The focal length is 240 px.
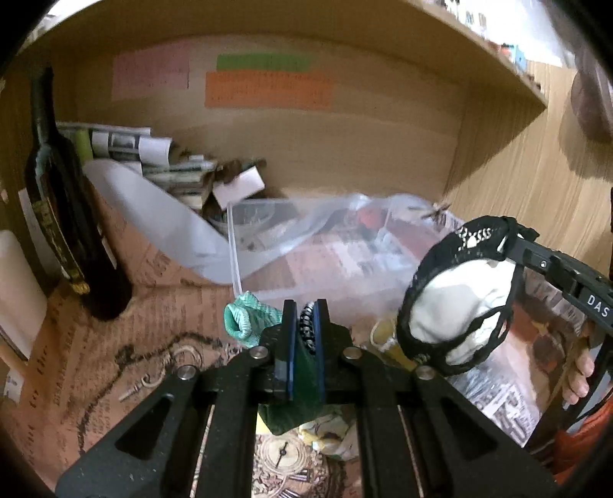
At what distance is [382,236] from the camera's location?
387mm

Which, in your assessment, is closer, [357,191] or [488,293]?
[488,293]

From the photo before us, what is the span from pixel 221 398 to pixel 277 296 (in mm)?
209

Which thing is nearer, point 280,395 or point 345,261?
point 280,395

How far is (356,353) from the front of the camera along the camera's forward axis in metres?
0.078

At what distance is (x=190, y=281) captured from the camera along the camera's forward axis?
0.236 m

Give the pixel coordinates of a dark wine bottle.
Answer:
(66, 214)

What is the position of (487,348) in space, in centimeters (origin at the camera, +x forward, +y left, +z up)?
(13.0, -14.2, -7.9)

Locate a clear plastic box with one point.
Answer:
(317, 253)

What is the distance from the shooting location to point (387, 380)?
6.4 centimetres

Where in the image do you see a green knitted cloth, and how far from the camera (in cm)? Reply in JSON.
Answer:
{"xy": [249, 320], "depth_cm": 12.6}

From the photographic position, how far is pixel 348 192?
1.480 ft

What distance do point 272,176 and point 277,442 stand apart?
1.257 ft

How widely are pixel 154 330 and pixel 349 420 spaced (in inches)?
8.02

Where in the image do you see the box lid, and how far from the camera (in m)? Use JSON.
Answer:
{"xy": [153, 221], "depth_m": 0.231}

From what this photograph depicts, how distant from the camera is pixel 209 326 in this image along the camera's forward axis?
0.216 metres

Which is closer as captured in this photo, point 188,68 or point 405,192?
point 188,68

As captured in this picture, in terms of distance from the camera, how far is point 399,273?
32.2 cm

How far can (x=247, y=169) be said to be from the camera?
0.320 m

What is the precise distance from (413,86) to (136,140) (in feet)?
1.533

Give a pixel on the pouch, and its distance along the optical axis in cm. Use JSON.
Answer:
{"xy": [456, 302], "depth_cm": 12.9}

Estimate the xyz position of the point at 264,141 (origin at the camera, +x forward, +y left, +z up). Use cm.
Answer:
(36.1, 6.9, 17.7)
